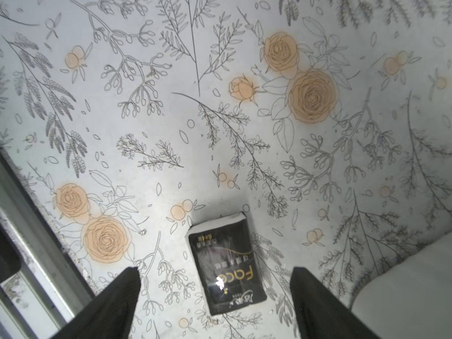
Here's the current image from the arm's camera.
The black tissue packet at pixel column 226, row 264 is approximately 1.7 inches in width.
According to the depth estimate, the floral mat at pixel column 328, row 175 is 6.1 inches from the camera.
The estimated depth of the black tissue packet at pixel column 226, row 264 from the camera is 5.4 inches.
